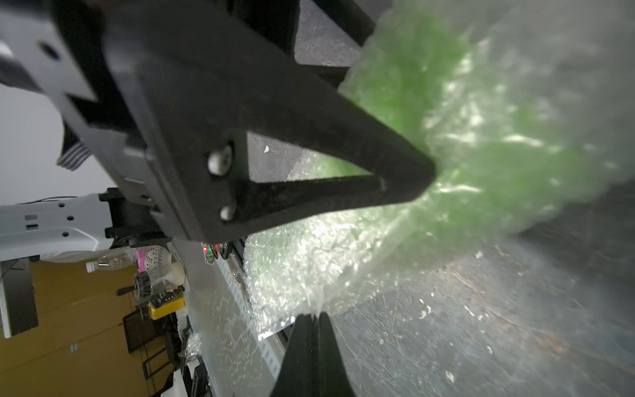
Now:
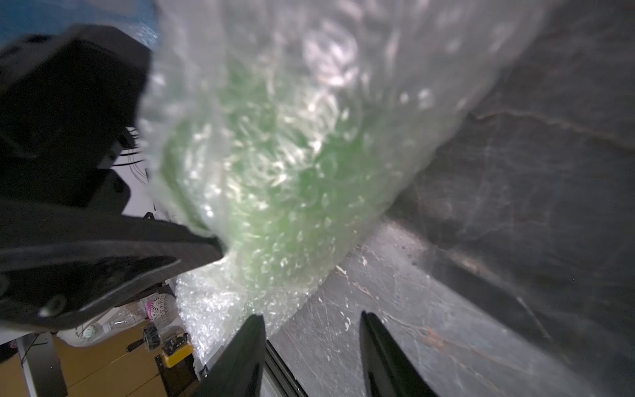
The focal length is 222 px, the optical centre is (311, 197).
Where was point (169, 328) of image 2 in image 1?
[160, 281]
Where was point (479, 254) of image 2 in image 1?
out of view
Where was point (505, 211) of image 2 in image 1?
out of view
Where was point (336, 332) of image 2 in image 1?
[403, 318]
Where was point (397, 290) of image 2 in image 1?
[516, 289]
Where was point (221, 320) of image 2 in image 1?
[334, 281]
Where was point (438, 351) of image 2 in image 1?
[554, 355]
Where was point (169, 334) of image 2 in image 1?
[159, 287]
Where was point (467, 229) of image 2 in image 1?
out of view
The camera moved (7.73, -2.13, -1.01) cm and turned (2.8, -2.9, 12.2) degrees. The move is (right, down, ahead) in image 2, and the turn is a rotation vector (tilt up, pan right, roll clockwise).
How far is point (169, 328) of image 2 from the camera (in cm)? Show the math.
Same point in image 1: (160, 281)
Lens distortion: small, but non-square pixels can throw off triangulation
Depth by eye ≈ 62.9 cm
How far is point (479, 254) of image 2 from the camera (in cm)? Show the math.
Same point in image 1: out of view, so can't triangulate
Depth by eye ≈ 8.9 cm
